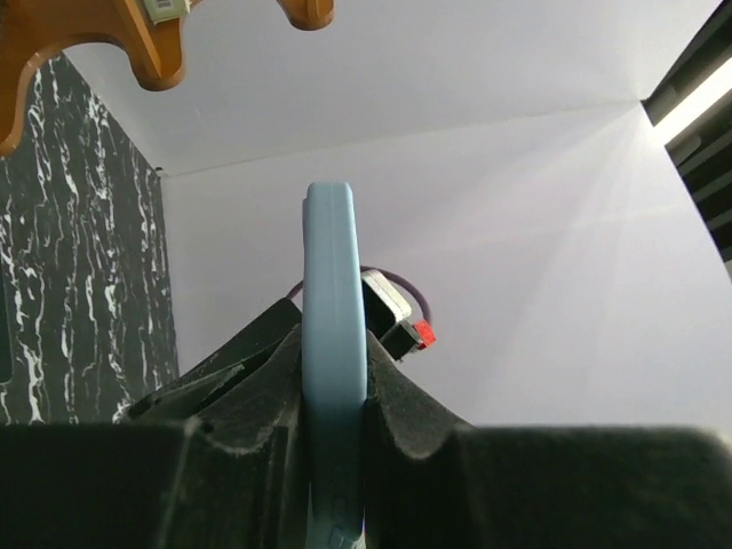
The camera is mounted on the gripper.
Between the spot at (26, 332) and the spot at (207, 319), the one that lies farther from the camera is the spot at (207, 319).
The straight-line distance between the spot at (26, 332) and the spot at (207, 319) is 46.3 cm.
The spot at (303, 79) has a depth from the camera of 76.3 cm.
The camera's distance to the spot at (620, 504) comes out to 3.1 cm.
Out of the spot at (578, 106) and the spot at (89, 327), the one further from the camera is the spot at (578, 106).
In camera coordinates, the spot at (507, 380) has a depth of 83.3 cm.
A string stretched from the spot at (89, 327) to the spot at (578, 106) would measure 93.2 cm.
